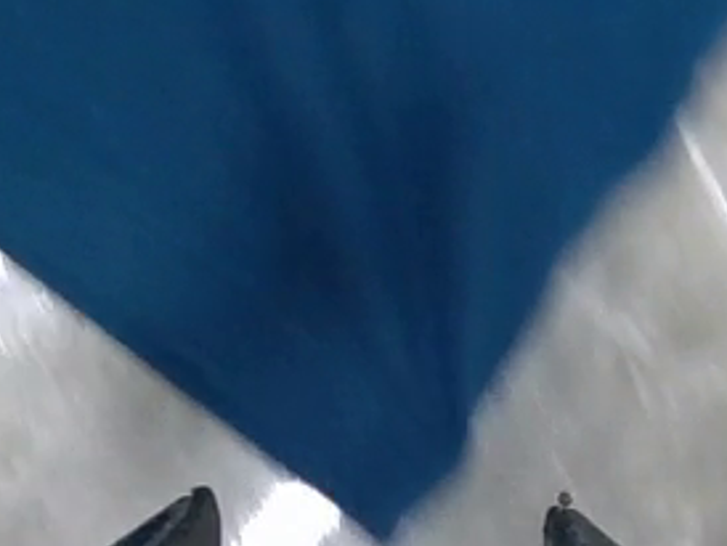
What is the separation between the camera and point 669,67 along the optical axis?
24.3cm

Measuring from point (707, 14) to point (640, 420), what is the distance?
9.8 centimetres

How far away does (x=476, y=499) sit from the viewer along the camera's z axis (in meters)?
0.254

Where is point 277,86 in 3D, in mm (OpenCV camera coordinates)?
(-18, -40, 233)

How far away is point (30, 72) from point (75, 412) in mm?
75

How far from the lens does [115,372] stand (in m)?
0.240

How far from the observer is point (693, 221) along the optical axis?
9.93 inches

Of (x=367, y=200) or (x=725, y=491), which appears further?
(x=725, y=491)

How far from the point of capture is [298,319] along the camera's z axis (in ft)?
0.789

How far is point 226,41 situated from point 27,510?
116mm

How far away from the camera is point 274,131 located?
9.23 inches

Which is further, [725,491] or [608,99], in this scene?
[725,491]

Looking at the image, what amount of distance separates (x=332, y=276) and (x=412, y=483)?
5.5 cm

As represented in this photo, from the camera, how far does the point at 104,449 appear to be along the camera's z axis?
24.2 cm

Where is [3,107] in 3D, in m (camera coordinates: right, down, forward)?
(-0.076, -0.034, 0.229)

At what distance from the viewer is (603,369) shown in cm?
25.4

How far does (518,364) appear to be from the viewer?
0.825ft

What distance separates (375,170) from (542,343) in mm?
59

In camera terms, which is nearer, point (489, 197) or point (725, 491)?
point (489, 197)

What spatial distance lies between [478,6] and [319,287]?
7.1cm

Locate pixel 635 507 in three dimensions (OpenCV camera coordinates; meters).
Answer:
(0.070, 0.061, 0.260)
